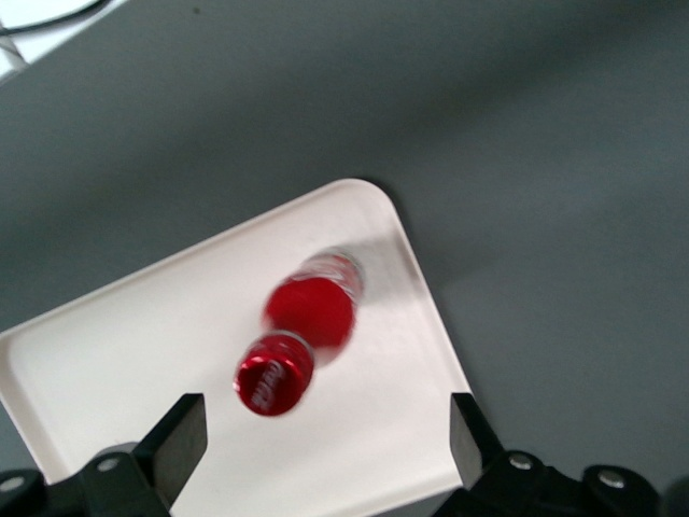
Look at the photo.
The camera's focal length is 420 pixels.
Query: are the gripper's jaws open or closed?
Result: they're open, with a wide gap between them.
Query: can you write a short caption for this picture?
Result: a bottle with a red cap and red label on a white tray, seen from a robot's gripper.
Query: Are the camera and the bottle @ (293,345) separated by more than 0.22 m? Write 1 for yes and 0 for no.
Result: 0
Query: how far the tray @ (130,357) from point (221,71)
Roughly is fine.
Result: 0.25 m
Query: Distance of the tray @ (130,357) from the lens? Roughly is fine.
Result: 0.35 m
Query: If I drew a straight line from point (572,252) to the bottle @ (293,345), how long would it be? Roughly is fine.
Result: 0.25 m
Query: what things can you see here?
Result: there's a red-capped bottle, a white tray, a dark grey surface, two black gripper fingers and a bit of dark cable in the top left corner.
